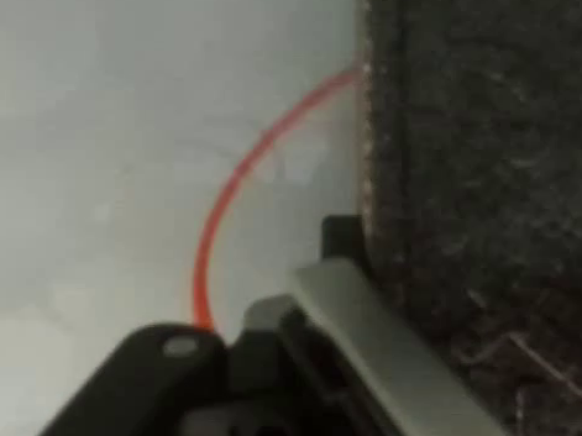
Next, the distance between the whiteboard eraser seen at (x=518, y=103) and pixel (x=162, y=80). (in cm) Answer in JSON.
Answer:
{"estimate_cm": 8.1}
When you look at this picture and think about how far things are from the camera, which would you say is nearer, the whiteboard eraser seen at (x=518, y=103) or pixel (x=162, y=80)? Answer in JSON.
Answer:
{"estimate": "whiteboard eraser seen at (x=518, y=103)"}
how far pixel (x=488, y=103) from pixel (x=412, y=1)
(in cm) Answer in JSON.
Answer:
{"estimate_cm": 1.9}
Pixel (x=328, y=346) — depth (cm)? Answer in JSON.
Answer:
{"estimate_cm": 11.9}
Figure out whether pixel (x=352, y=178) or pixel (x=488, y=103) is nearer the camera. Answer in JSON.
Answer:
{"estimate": "pixel (x=488, y=103)"}
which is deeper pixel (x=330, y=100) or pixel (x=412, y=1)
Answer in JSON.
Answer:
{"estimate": "pixel (x=330, y=100)"}
